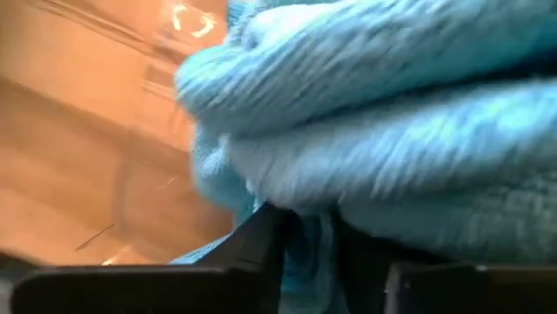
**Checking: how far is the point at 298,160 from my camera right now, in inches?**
2.6 inches

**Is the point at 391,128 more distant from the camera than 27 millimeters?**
yes

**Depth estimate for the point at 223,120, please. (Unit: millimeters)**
67 millimeters

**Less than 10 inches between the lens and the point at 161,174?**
yes

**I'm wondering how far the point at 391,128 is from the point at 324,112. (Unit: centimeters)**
1.5 centimeters

